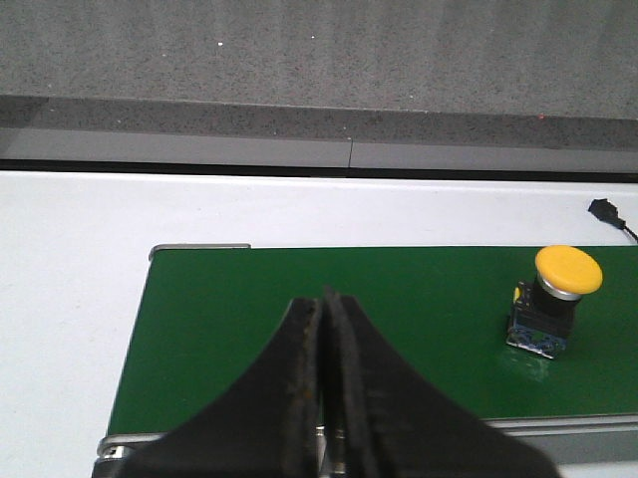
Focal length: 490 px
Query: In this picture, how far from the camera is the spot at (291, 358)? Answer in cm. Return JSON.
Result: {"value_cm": 8.8}
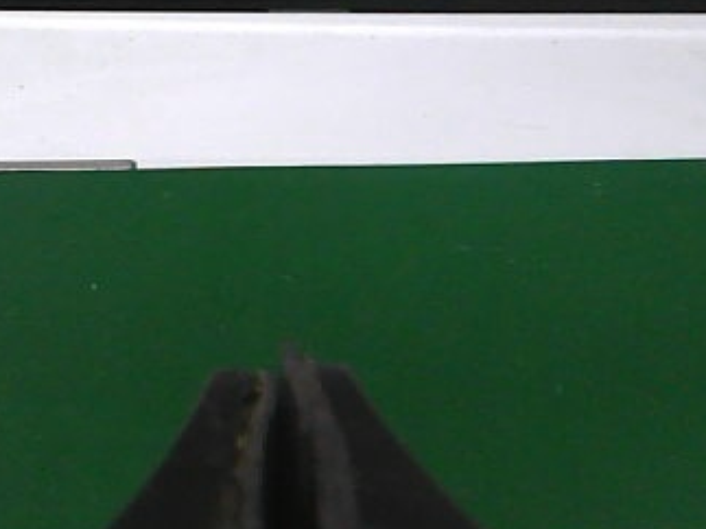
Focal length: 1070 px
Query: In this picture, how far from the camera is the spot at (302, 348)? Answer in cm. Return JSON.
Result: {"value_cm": 34.3}
